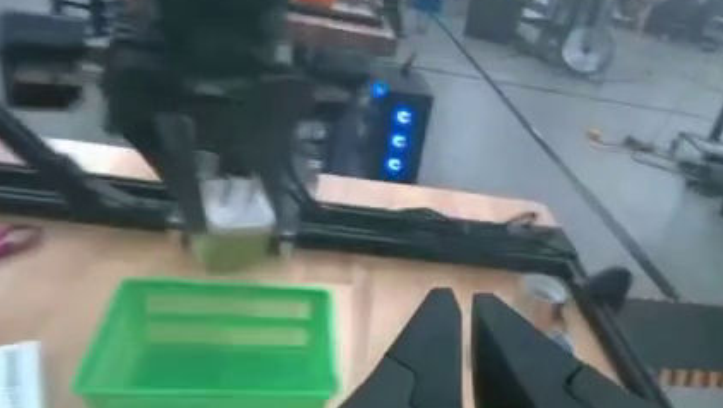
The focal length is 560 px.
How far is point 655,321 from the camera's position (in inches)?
80.41

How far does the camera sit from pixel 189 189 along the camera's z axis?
295 mm

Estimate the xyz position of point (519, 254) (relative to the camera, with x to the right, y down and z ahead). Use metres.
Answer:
(0.177, 0.056, 0.599)

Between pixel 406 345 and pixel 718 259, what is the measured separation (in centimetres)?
316.5

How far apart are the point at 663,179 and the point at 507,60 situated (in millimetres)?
1577

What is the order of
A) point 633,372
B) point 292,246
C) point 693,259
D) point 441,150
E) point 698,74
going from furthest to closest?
1. point 698,74
2. point 441,150
3. point 693,259
4. point 292,246
5. point 633,372

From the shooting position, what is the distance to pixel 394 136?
264.5 cm

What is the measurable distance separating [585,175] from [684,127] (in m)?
1.119

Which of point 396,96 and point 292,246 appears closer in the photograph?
point 292,246

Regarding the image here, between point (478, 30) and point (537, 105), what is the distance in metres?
0.760

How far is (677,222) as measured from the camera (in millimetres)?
2998

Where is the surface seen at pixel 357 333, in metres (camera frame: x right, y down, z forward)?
(-0.002, 0.113, 0.484)

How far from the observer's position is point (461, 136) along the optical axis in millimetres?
3585

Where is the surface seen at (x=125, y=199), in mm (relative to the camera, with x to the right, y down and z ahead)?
(-231, -3, 580)

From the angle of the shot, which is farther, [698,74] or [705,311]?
[698,74]

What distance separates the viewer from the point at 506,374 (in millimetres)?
74

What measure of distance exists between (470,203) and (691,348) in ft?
5.536

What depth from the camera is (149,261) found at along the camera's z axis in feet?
1.767

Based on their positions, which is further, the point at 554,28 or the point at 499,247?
the point at 554,28

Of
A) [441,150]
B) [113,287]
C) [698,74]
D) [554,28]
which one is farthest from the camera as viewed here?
[554,28]

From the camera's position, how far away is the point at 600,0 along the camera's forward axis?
164.61 inches

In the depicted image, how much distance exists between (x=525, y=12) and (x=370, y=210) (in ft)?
13.781

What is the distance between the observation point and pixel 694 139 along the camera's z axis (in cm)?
370.6
